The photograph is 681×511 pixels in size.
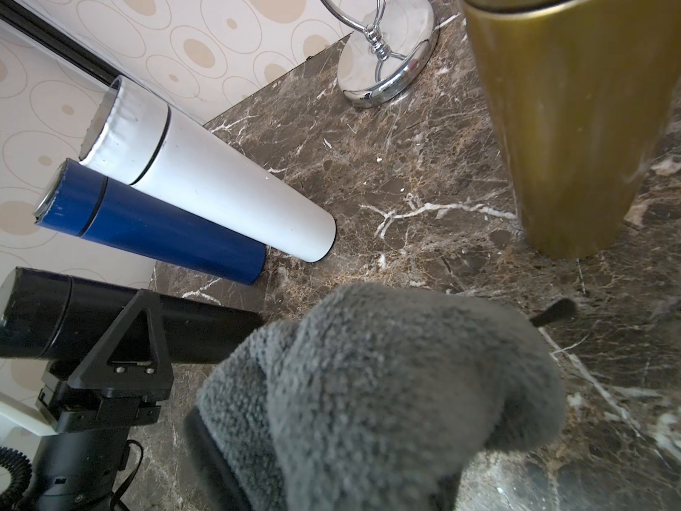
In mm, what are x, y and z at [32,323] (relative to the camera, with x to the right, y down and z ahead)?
(-225, 46, 222)

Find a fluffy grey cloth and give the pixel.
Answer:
(391, 385)

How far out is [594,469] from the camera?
0.164 meters

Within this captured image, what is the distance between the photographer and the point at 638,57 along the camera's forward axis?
0.072 meters

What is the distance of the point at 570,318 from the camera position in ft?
0.625

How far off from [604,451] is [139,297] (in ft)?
1.175

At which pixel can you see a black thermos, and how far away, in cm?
[82, 322], 24.3 cm

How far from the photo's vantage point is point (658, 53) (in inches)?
2.82

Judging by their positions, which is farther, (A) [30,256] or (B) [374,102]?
(A) [30,256]

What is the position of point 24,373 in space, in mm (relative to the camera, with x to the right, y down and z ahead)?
(-563, 197, 543)

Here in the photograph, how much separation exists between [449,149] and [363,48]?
207 millimetres

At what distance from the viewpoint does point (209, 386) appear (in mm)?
81

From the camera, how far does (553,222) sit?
16.3 cm

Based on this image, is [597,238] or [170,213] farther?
[170,213]

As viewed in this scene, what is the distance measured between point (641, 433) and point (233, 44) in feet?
2.394

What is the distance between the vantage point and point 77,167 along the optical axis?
27.2cm

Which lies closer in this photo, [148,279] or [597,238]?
[597,238]

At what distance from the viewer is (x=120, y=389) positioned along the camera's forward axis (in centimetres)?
22.8

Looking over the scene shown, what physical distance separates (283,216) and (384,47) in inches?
9.87
